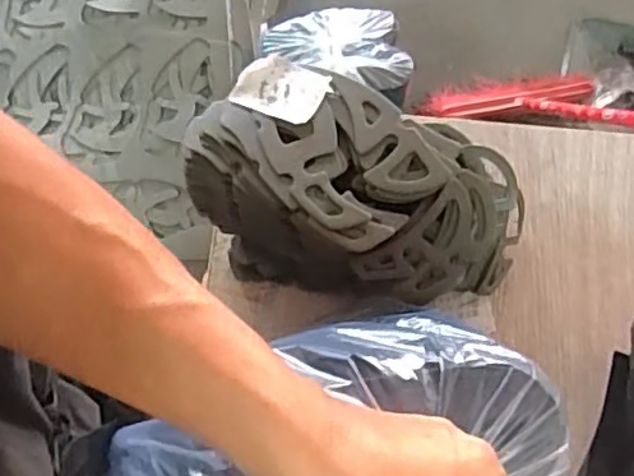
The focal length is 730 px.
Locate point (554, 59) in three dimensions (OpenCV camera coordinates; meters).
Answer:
(0.507, -0.383, 1.522)

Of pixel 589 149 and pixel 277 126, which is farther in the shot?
pixel 589 149

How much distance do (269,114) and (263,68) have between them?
0.039 m

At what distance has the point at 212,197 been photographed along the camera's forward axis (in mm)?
606

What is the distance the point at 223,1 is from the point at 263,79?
80.7 centimetres

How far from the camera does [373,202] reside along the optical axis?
1.765ft

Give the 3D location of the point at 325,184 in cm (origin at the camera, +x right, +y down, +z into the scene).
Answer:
(0.7, -4.0, 53.6)

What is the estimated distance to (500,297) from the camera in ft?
2.244

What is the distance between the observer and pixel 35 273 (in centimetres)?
29.7

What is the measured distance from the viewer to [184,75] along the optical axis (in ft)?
4.268

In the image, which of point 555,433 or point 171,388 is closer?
point 171,388

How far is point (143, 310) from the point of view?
30.3cm

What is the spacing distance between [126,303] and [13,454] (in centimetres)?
12.7

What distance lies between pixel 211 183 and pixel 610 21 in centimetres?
122.4

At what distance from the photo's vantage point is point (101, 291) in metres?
0.302

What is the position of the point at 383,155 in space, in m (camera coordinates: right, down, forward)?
(0.050, -0.063, 0.543)

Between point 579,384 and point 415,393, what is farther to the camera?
point 579,384

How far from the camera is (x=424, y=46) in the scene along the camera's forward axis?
158.8 centimetres

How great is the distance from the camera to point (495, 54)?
1.558 m

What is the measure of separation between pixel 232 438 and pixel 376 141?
29.2 cm

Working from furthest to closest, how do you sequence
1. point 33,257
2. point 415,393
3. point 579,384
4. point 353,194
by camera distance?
point 579,384, point 353,194, point 415,393, point 33,257

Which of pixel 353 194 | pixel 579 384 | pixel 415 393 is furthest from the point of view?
pixel 579 384

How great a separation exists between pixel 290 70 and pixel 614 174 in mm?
350
